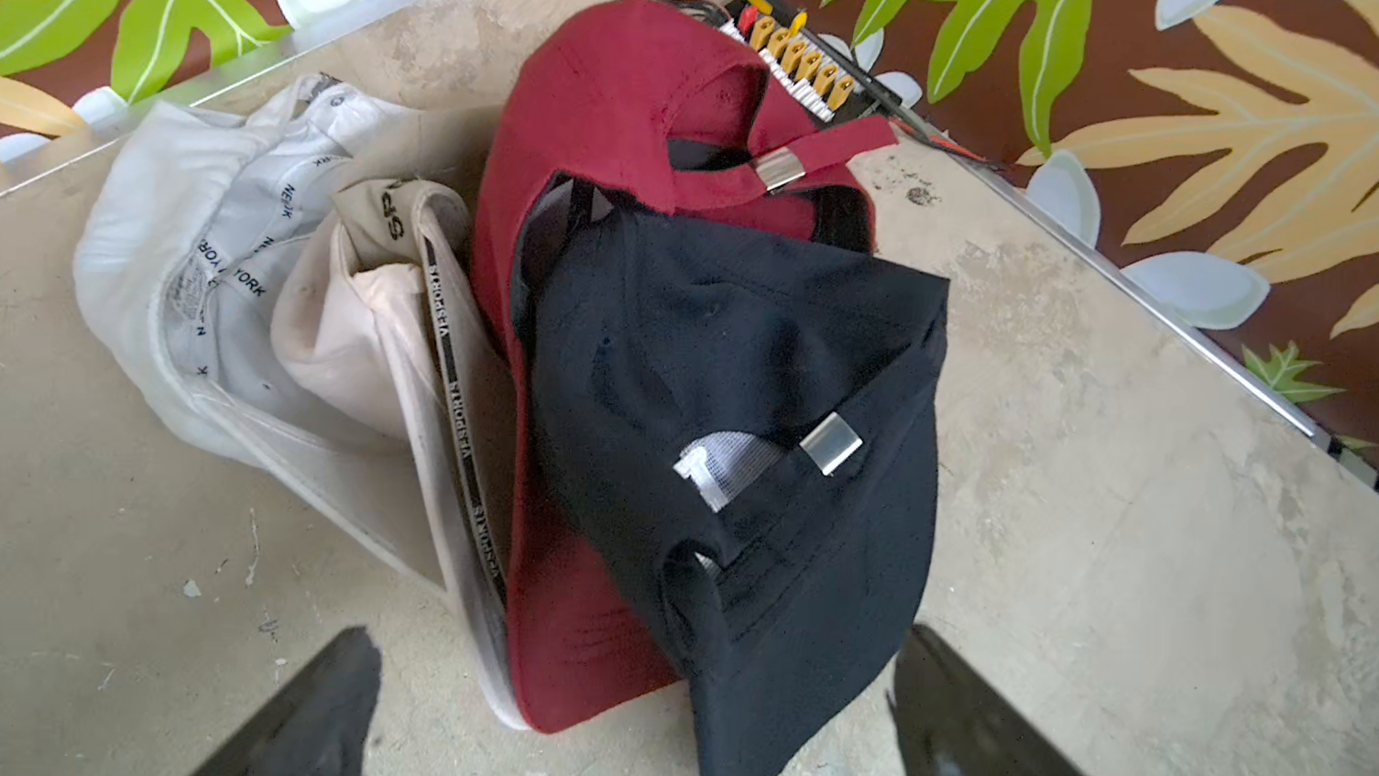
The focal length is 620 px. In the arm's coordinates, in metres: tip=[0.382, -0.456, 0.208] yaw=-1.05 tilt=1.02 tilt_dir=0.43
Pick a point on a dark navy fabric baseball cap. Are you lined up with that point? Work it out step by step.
Dark navy fabric baseball cap: pixel (720, 349)
Spot straight below the gripper: (587, 694)
Offset right in the image ≈ 0.053 m
Offset up in the image ≈ 0.124 m
Image right, in the arm's axes = (cos(yaw), sin(yaw)) = (cos(-1.05), sin(-1.05)) = (0.498, -0.867)
Image up, in the arm's axes = (-sin(yaw), cos(yaw)) = (0.867, 0.498)
Move = offset right * image right + offset up * image up = 0.053 * (0.498, -0.867) + 0.124 * (0.867, 0.498) = (0.134, 0.016) m
Goal = tip + move = (0.382, -0.456) + (0.134, 0.016) = (0.516, -0.440) m
Length of the move = sqrt(0.134^2 + 0.016^2) = 0.135 m
Lined up (within 0.02 m)? 0.135 >= 0.02, so no
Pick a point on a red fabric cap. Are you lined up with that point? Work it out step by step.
Red fabric cap: pixel (603, 93)
Spot straight below the gripper: (587, 694)
Offset right in the image ≈ -0.008 m (measured in the arm's xy plane; from this camera angle, the point appears right of the landing spot)
Offset up in the image ≈ 0.157 m
Image right, in the arm's axes = (cos(yaw), sin(yaw)) = (cos(-1.05), sin(-1.05)) = (0.498, -0.867)
Image up, in the arm's axes = (-sin(yaw), cos(yaw)) = (0.867, 0.498)
Move = offset right * image right + offset up * image up = -0.008 * (0.498, -0.867) + 0.157 * (0.867, 0.498) = (0.132, 0.085) m
Goal = tip + move = (0.382, -0.456) + (0.132, 0.085) = (0.514, -0.371) m
Length of the move = sqrt(0.132^2 + 0.085^2) = 0.157 m
Lined up (within 0.02 m)? 0.157 >= 0.02, so no
